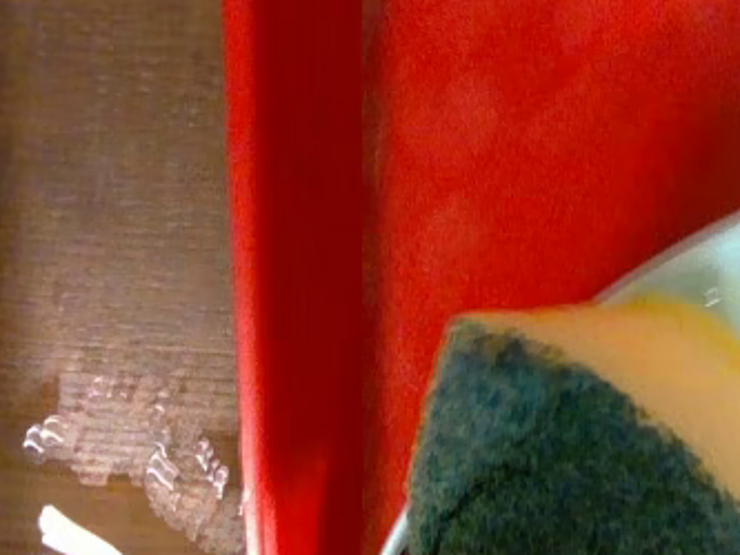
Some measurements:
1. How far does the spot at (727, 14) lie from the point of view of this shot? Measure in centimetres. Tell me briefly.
Measured from the camera, the spot at (727, 14) is 8.9cm away.
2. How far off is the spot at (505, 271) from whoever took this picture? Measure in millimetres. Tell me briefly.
The camera is separated from the spot at (505, 271) by 104mm.
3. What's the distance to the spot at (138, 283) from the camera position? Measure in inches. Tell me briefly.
The spot at (138, 283) has a depth from the camera of 4.9in.
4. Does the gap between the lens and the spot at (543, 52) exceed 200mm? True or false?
false
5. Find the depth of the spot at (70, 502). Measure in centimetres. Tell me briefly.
In camera coordinates, the spot at (70, 502) has a depth of 13.8cm.
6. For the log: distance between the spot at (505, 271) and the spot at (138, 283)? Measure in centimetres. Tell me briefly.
The estimated distance from the spot at (138, 283) to the spot at (505, 271) is 6.1cm.
